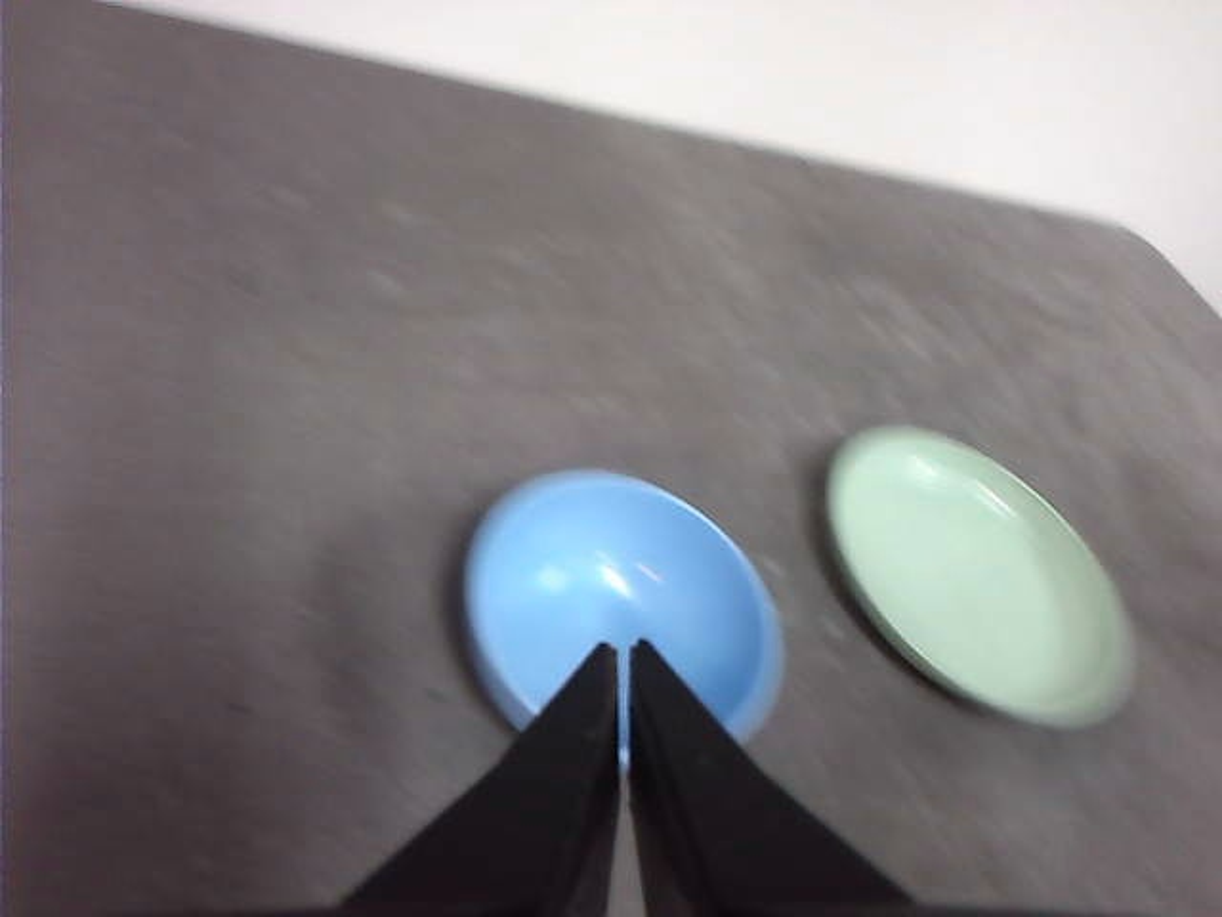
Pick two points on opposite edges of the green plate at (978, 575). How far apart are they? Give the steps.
Actual span: about 20.4 cm
Edges: (830, 472), (1125, 687)
Span in the image = sqrt((1125 - 830)^2 + (687 - 472)^2) = 365 px
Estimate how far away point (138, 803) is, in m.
0.29
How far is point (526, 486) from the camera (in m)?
0.45
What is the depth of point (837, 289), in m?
0.71
